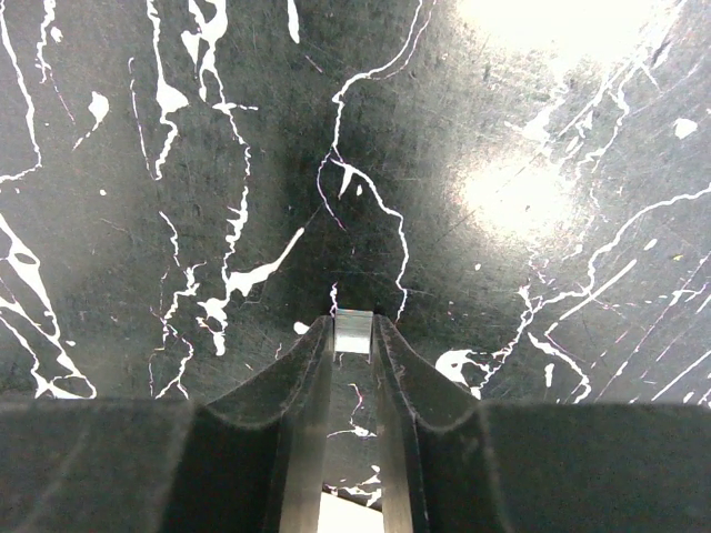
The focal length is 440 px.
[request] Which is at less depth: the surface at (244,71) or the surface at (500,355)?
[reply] The surface at (244,71)
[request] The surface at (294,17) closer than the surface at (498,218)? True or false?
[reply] True
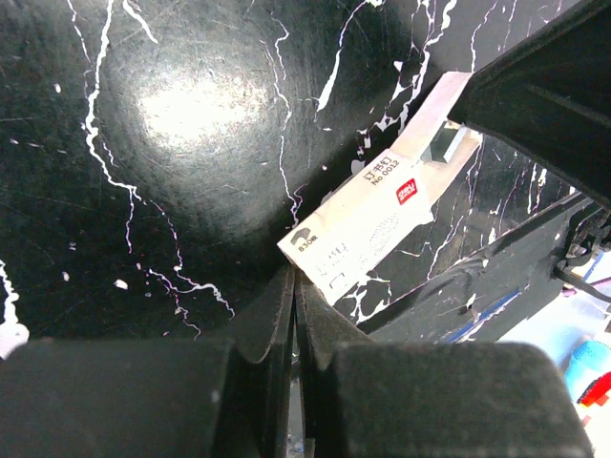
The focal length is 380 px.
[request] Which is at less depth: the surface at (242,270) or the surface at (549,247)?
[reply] The surface at (242,270)
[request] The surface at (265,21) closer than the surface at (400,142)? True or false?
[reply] True
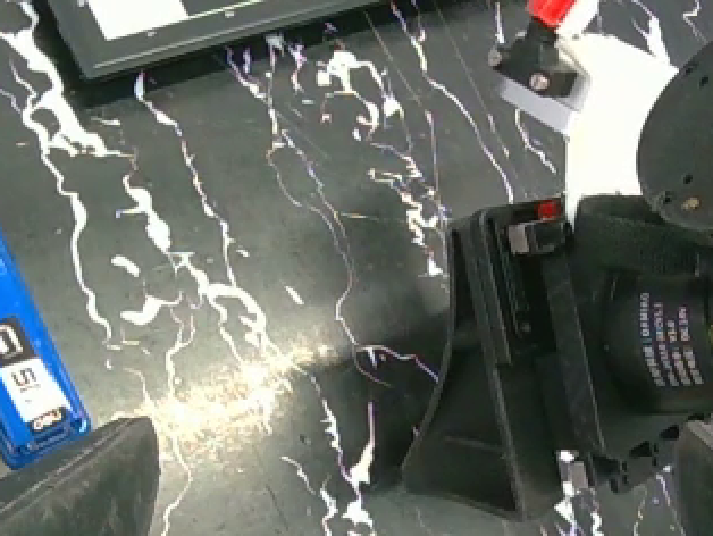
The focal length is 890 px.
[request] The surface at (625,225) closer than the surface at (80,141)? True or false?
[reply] True
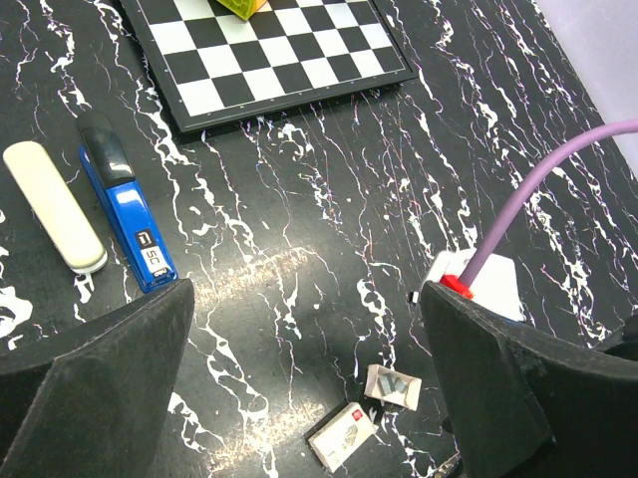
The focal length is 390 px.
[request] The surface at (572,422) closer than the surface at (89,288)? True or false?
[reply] True
